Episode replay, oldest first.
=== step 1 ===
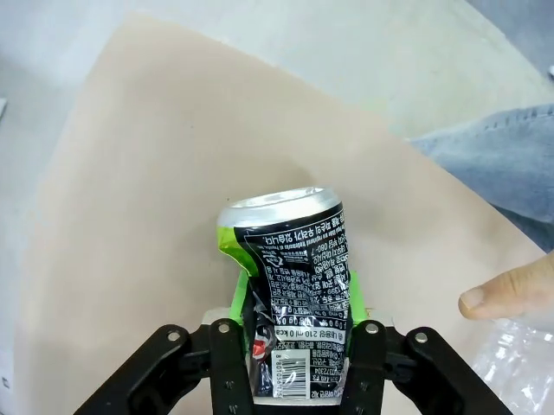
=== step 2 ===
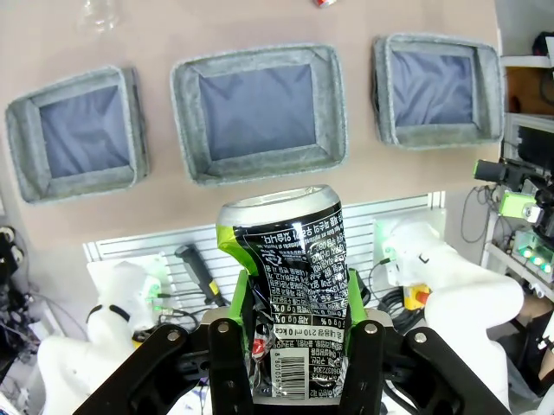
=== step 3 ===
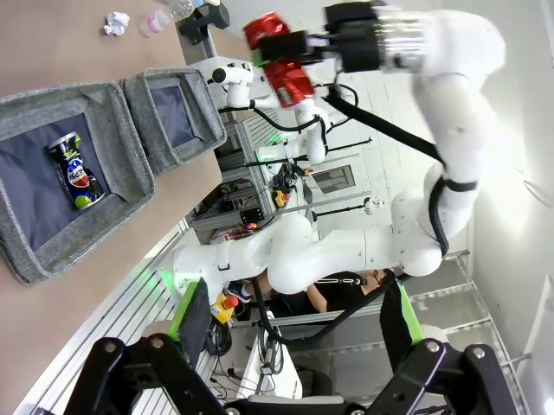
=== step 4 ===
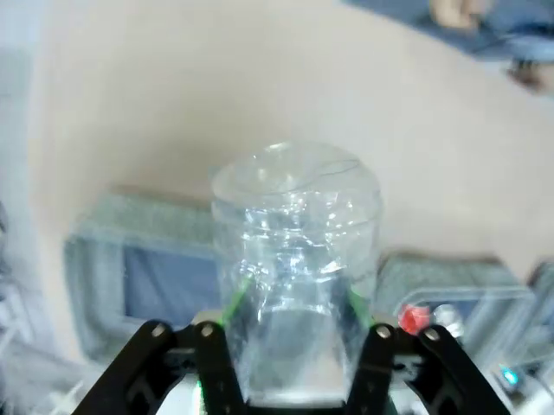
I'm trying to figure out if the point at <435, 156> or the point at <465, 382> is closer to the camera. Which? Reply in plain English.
The point at <465, 382>, by the look of it.
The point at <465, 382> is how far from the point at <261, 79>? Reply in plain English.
About 0.292 metres, straight-line.
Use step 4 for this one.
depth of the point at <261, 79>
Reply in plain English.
I'd estimate 0.290 metres.
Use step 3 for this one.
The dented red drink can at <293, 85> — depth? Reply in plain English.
It's about 0.362 metres away.
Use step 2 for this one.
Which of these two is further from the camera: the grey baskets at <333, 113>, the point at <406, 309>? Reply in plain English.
The point at <406, 309>, by depth.
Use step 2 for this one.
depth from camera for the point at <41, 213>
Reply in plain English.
Estimated at 0.583 metres.
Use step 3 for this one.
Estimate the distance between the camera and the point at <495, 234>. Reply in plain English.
Somewhere near 2.541 metres.
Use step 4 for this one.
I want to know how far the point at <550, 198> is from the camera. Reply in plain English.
Around 0.392 metres.
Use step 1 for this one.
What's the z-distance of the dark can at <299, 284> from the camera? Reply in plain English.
Close to 0.115 metres.
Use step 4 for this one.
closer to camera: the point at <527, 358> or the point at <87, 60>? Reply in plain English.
The point at <87, 60>, by the look of it.
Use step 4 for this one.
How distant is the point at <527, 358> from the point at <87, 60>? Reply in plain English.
0.919 metres
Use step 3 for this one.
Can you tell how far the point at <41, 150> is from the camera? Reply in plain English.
Close to 0.362 metres.
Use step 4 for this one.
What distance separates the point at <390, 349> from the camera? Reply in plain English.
The camera is 0.093 metres from the point at <390, 349>.
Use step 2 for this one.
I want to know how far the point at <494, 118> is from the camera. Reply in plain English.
Around 0.552 metres.
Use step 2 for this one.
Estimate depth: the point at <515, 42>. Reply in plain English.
Maybe 1.353 metres.
